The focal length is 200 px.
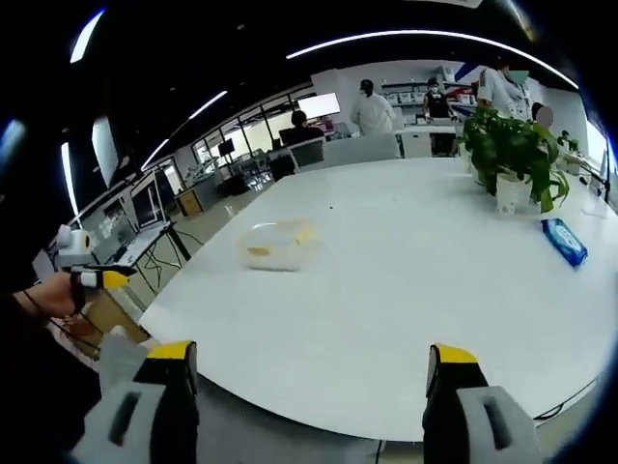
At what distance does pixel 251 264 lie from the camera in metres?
0.503

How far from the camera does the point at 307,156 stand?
6.950 feet

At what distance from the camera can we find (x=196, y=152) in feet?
16.195

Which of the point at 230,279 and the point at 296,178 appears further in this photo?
the point at 296,178

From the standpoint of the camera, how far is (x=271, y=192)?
1066mm

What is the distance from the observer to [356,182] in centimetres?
83.3

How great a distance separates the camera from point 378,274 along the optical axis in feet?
1.219

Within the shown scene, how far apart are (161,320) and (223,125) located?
5940 millimetres

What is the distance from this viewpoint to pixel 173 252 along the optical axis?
276.7 centimetres

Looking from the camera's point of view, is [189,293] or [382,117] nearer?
[189,293]

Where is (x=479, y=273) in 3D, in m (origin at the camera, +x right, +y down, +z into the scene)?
(0.314, 0.049, 0.279)

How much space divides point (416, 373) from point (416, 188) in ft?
2.008

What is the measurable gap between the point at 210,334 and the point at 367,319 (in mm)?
306

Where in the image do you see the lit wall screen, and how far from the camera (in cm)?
(320,103), 240.5 cm

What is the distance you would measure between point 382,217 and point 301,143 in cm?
184.0

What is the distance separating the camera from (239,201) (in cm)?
384.3

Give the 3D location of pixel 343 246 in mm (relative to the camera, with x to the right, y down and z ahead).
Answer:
(78, -2, 477)

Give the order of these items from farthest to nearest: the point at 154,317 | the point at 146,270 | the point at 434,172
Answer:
1. the point at 146,270
2. the point at 434,172
3. the point at 154,317
